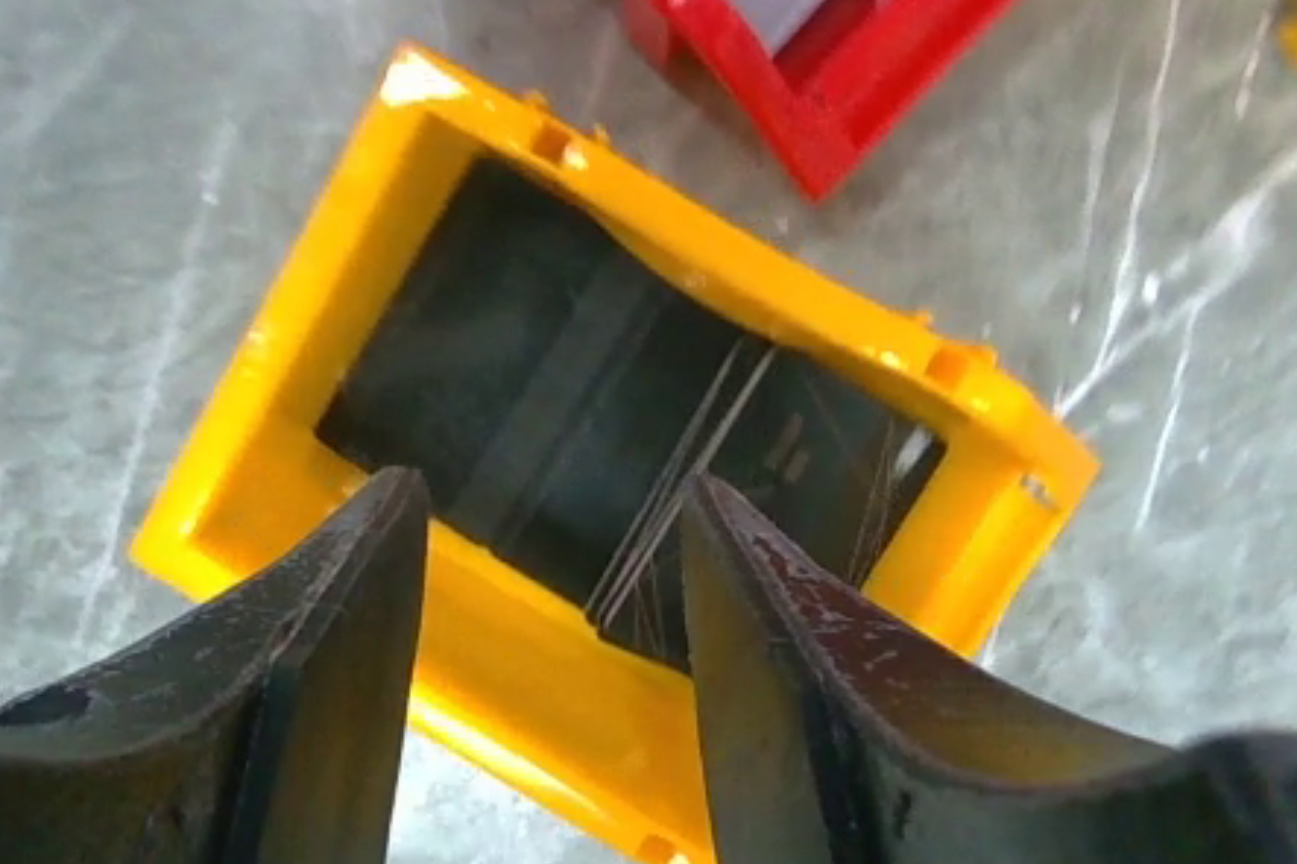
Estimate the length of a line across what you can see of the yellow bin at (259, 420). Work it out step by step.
Real span ≈ 11.9 cm
Opposite edges: (422, 730), (765, 245)
Span in pixels = sqrt((765 - 422)^2 + (730 - 245)^2) = 594 px
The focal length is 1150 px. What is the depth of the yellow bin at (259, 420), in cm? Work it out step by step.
Depth = focal length * real span / span in pixels = 1150 * 11.9 / 594 = 23.0 cm
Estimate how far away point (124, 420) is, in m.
0.312
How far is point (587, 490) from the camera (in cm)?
29.6
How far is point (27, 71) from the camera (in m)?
0.306
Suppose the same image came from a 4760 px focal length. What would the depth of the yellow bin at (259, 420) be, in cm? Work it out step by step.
Depth = focal length * real span / span in pixels = 4760 * 11.9 / 594 = 95.4 cm
